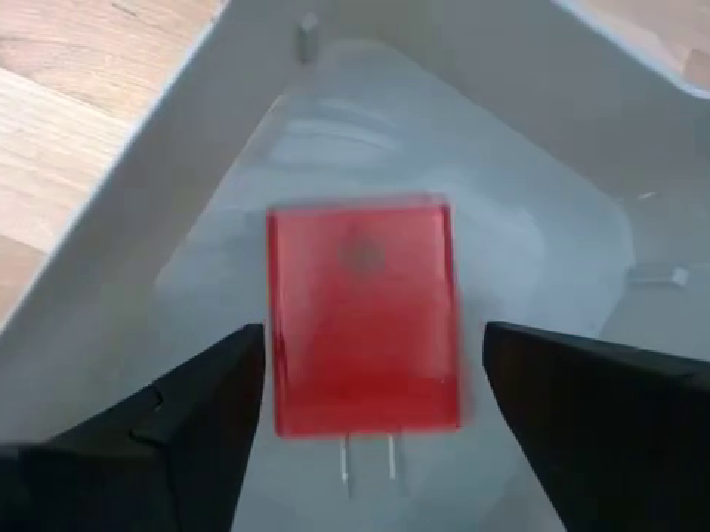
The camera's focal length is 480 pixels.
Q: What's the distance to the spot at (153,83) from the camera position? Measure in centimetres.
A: From the viewpoint of this photo, the spot at (153,83) is 14.3 cm away.
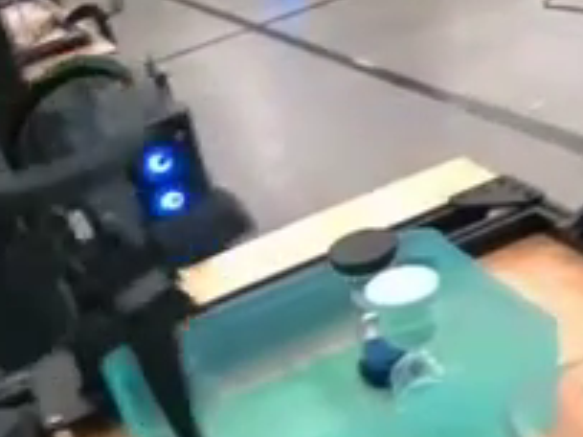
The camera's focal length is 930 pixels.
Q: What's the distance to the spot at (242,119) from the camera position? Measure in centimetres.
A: From the viewpoint of this photo, the spot at (242,119) is 390.7 cm away.
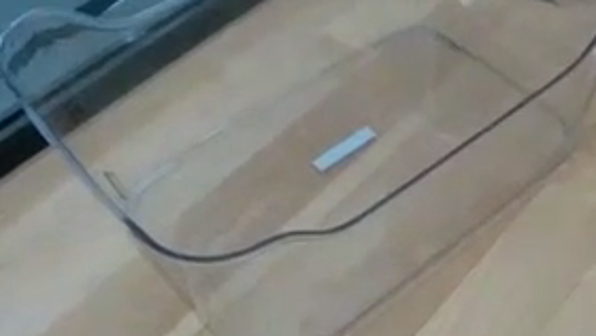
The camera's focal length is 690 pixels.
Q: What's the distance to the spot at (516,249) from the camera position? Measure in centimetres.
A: From the viewpoint of this photo, the spot at (516,249) is 33.9 cm away.
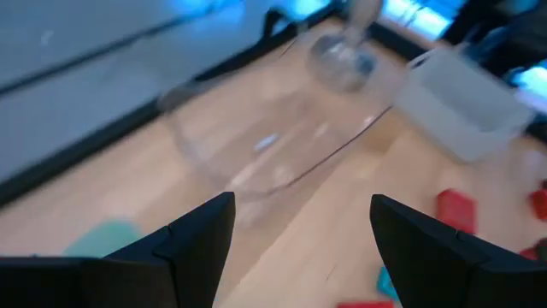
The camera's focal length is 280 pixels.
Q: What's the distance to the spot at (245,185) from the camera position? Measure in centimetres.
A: From the viewpoint of this photo, the spot at (245,185) is 37.0 cm away.
